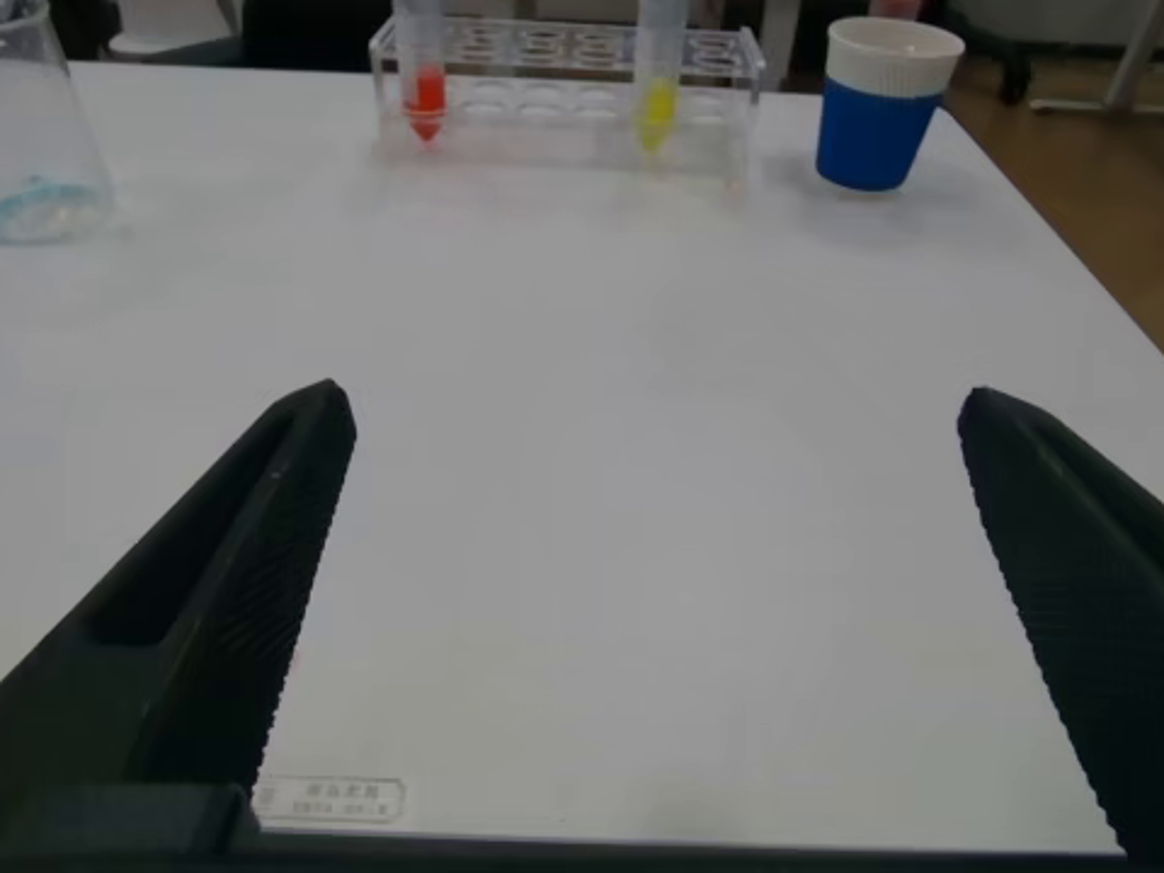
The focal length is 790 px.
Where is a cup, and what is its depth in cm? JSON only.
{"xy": [891, 59], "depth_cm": 43.4}
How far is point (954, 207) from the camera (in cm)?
49.6
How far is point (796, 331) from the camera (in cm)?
39.0
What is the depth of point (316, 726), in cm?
23.1
